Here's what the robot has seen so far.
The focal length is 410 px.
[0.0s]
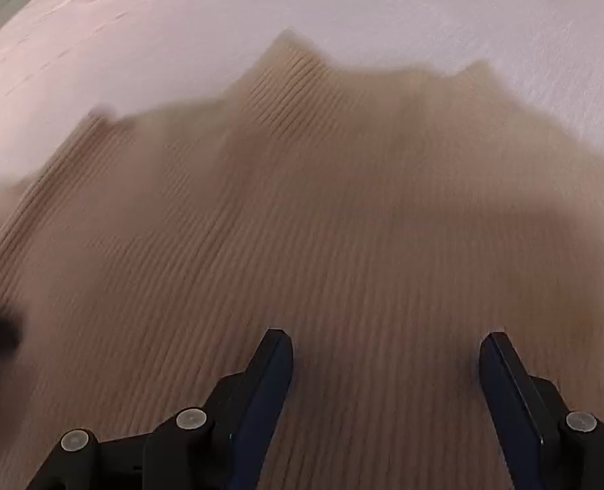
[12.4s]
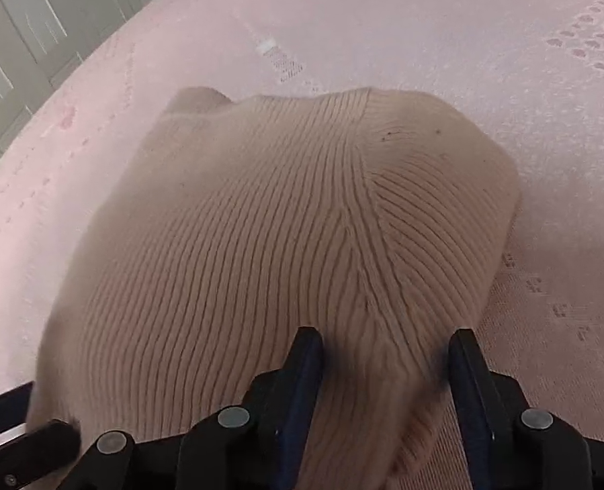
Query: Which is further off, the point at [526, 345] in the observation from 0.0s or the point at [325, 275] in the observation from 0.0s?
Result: The point at [325, 275] in the observation from 0.0s.
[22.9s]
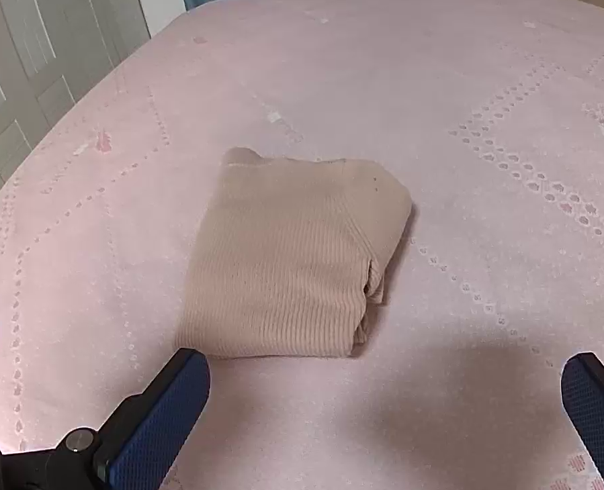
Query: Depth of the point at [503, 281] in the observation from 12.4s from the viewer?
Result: 17.1 cm.
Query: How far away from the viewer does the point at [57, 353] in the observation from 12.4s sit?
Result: 17.5 cm.
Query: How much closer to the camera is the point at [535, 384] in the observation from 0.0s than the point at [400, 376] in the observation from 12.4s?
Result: 2.1 cm.
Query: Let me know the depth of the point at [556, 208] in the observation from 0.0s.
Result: 15.6 cm.
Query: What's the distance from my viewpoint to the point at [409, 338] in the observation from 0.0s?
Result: 13.5 cm.
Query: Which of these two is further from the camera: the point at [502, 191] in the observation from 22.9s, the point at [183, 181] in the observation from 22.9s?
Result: The point at [183, 181] in the observation from 22.9s.
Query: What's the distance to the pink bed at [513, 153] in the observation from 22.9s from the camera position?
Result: 51.2 cm.
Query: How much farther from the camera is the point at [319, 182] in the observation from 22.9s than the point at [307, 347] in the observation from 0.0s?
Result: 31.3 cm.
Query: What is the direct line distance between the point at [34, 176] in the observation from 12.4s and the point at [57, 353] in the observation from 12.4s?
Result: 45.7 cm.
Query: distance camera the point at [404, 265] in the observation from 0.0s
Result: 15.1 cm.
